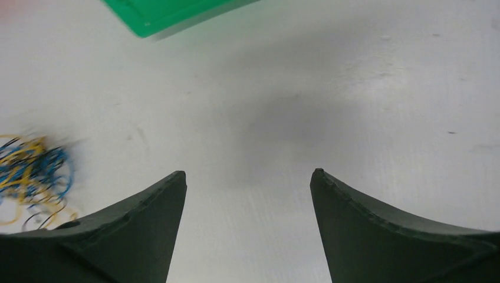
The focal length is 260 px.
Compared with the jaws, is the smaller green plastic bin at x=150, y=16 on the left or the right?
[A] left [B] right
[A] left
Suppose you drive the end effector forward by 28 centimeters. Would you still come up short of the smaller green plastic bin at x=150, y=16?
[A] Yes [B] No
[B] No
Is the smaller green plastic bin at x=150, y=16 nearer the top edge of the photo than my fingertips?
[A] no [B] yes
[B] yes
